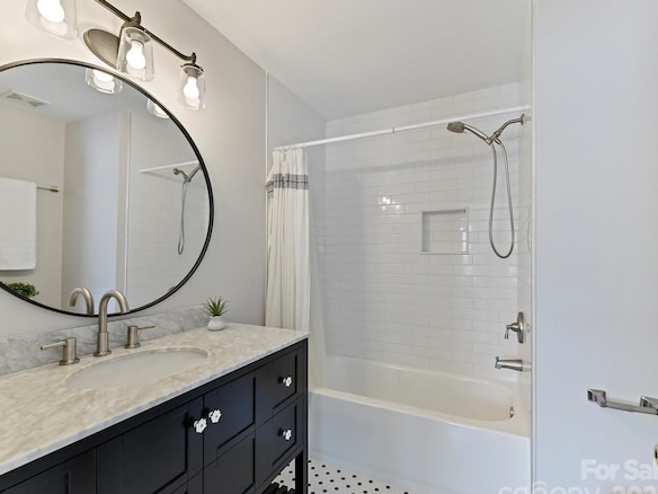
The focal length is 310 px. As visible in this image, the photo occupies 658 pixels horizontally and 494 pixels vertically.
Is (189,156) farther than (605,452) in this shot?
Yes

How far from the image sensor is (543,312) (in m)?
1.26

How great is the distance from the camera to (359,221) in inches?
109

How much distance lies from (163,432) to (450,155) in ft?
8.01

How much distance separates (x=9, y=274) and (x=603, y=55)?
2.21 m

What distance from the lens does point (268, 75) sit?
2190mm

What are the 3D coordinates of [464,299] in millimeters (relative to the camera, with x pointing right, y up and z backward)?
(1036, -401, -2350)

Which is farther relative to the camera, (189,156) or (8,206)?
(189,156)

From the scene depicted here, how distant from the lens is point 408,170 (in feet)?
8.54

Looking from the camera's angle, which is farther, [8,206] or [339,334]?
[339,334]

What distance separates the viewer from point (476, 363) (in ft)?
7.51

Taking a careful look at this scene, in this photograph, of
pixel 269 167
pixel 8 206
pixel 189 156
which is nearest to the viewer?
pixel 8 206

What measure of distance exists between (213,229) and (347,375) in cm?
172

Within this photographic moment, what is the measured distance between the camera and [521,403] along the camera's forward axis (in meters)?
1.74

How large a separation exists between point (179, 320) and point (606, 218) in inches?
72.6

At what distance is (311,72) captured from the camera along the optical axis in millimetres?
2166

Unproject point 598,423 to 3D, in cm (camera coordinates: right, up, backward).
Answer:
(103, -68, -116)

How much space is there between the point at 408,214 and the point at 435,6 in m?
1.38

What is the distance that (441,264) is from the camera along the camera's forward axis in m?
2.45

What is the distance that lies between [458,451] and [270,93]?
8.07 ft

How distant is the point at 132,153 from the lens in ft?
4.54

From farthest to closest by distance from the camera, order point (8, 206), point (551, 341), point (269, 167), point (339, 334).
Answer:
point (339, 334)
point (269, 167)
point (551, 341)
point (8, 206)

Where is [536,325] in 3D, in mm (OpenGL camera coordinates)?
(863, -326, -1270)
